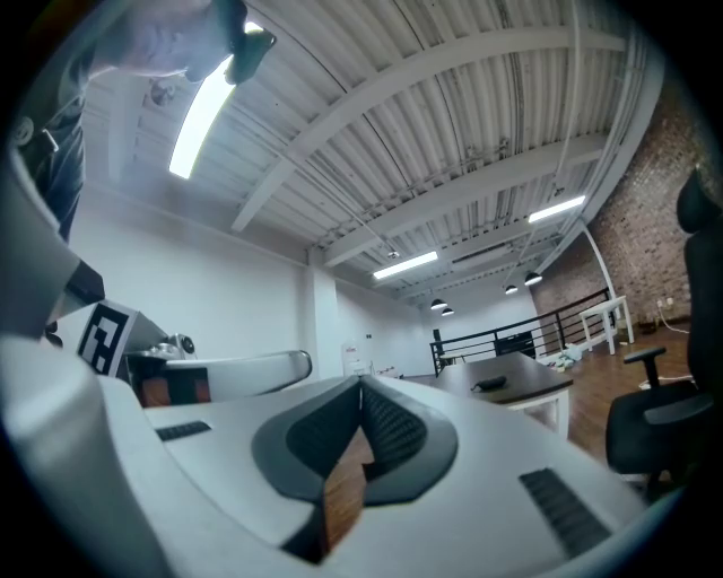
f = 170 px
[request] Estimate the distance that separates the surface at (402,290) and the surface at (393,256). Use meters. Tell me briefly.
[reply] About 3.17 m apart.
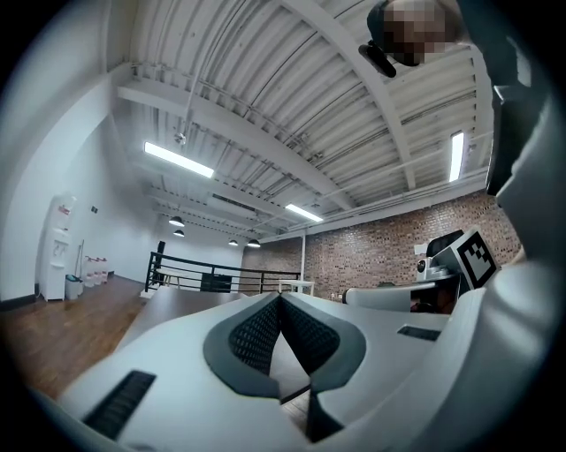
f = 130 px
[request] Estimate the distance that separates the surface at (231,128) and the surface at (280,211). Use meters. Tell me briefly.
[reply] About 3.20 m apart.
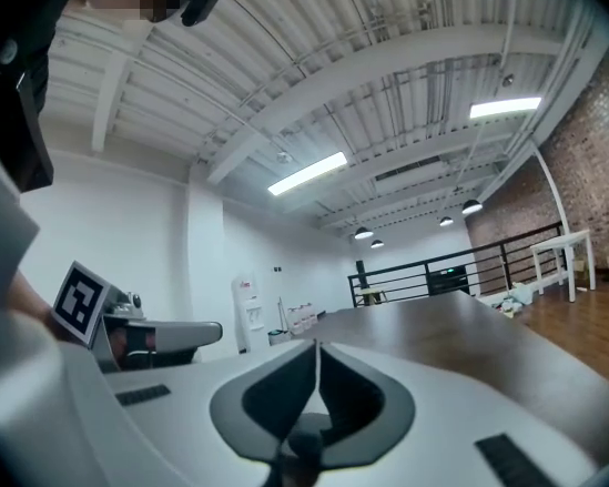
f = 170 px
[request] Estimate the distance that separates the surface at (298,225) and the surface at (399,273). Use meters. Tell me briefly.
[reply] About 4.01 m apart.
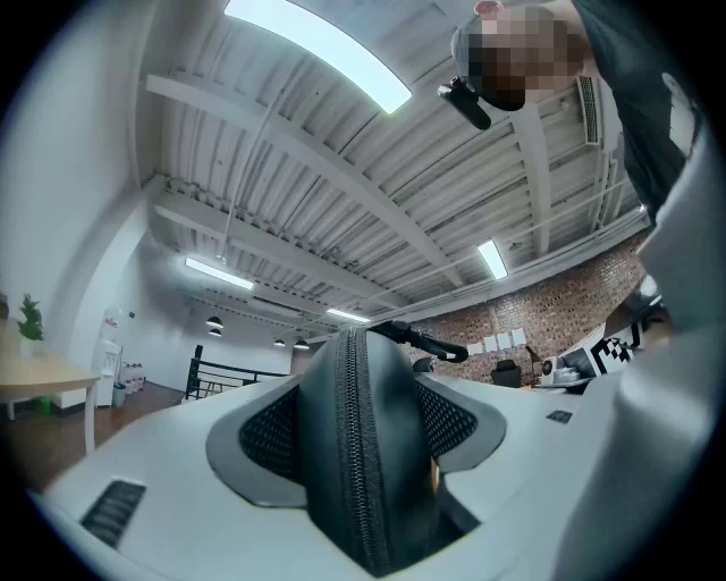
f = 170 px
[request] Estimate the distance that separates the surface at (353,148) and the surface at (430,234). Use meters. Tell me briefly.
[reply] About 1.69 m apart.
